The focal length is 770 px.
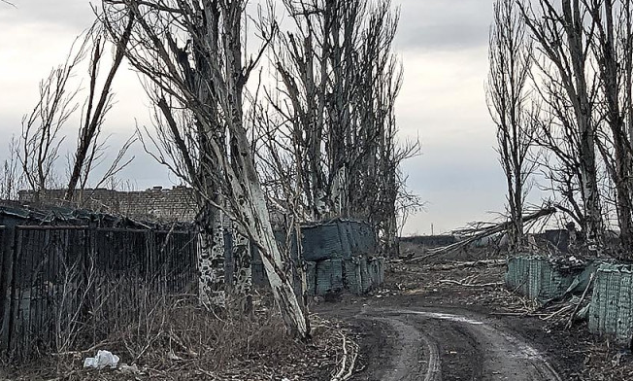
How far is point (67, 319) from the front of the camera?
904cm

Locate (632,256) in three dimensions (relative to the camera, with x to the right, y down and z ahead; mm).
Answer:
(5927, 1231, 14762)

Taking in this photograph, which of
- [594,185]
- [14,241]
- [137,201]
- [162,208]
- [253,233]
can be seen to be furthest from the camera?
[162,208]

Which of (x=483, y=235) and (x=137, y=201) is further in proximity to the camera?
(x=483, y=235)

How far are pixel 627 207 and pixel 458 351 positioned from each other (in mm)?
6045

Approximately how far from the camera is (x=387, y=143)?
110 feet

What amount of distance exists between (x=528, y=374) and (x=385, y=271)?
1900 cm

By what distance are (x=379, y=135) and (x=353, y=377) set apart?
22.4 m

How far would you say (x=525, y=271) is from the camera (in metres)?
18.5

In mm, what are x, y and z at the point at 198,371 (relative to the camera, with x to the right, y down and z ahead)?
(-1167, 1784, 7556)

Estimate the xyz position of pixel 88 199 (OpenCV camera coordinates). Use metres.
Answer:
(-4.87, 0.20, 16.22)

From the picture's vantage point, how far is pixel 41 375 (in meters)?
7.42

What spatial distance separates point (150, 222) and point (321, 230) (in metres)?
7.88

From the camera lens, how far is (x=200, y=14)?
10.4 m

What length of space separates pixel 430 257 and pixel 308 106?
42.6 ft

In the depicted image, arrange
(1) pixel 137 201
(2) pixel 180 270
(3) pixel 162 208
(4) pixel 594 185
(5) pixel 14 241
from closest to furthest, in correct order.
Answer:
(5) pixel 14 241 < (2) pixel 180 270 < (4) pixel 594 185 < (1) pixel 137 201 < (3) pixel 162 208

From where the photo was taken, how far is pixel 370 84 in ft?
82.9

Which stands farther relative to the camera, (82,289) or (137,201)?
(137,201)

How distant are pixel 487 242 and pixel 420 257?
2853mm

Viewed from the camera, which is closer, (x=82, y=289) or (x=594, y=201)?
(x=82, y=289)

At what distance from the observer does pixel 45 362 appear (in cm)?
828

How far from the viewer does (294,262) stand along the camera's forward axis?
12.3 m

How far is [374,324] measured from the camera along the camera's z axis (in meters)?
14.1
